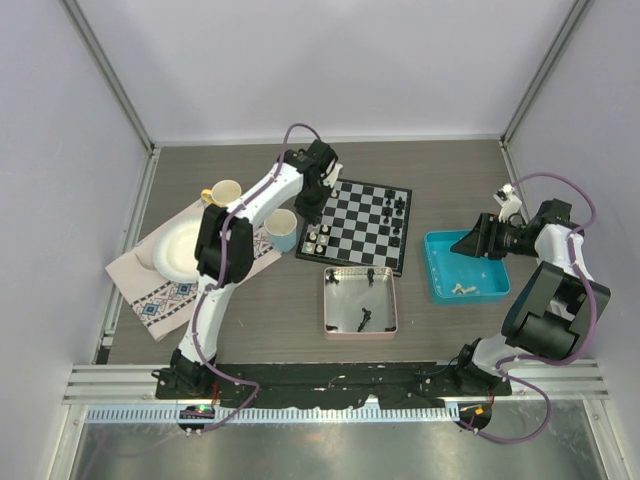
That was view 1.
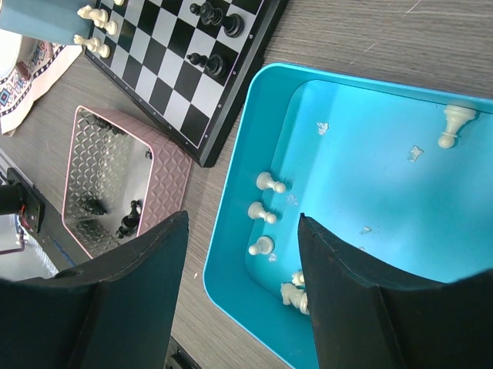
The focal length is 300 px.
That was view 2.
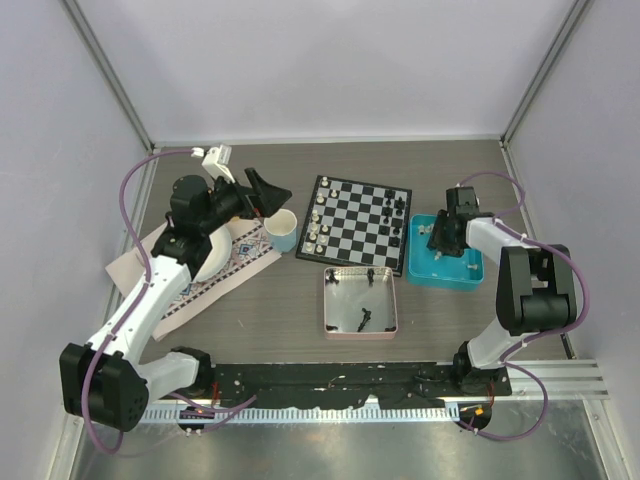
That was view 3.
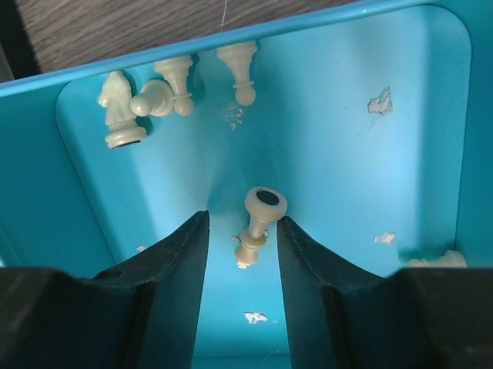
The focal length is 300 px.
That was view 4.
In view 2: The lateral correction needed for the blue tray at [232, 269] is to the left.
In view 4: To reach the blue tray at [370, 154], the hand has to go right.
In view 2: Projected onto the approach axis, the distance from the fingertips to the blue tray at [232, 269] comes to three centimetres.
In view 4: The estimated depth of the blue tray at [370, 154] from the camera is fourteen centimetres.
